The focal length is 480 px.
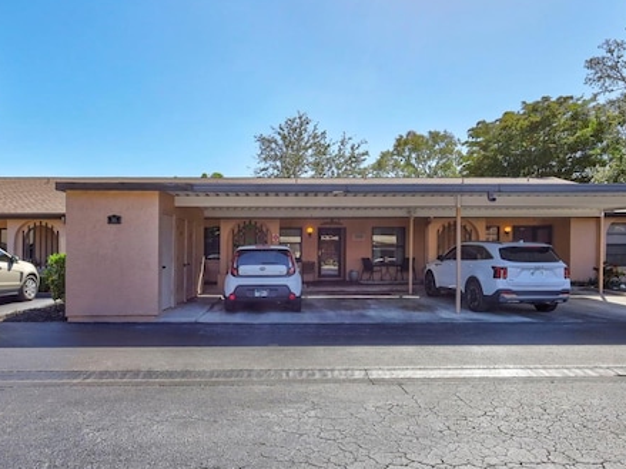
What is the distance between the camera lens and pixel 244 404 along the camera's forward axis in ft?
15.1

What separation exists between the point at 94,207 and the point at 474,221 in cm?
1293

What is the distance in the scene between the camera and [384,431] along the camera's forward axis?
398cm

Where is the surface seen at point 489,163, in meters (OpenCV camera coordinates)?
(11.23, -4.50, 31.80)

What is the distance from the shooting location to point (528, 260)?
1078cm

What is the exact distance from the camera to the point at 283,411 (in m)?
4.41

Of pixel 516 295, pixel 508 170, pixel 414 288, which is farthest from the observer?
pixel 508 170

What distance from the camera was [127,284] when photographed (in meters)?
9.68

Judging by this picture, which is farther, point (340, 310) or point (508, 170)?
point (508, 170)

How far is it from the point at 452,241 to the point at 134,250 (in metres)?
12.8

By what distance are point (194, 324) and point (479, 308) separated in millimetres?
6574

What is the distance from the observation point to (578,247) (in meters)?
17.9

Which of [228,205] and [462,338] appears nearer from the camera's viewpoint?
[462,338]

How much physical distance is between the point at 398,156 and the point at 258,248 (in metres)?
32.9

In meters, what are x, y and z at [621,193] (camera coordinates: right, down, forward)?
(6.34, -0.83, 10.45)

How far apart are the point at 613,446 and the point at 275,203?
29.8 feet

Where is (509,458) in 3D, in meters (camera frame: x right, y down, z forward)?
(1.44, 1.65, 3.53)

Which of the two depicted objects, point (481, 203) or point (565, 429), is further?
point (481, 203)

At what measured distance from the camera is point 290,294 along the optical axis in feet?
34.0

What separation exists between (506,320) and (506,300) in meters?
0.55

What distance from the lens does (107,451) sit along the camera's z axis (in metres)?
3.43

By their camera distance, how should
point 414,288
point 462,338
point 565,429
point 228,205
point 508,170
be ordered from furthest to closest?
point 508,170 > point 414,288 > point 228,205 > point 462,338 > point 565,429

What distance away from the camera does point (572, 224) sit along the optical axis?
17.9 m
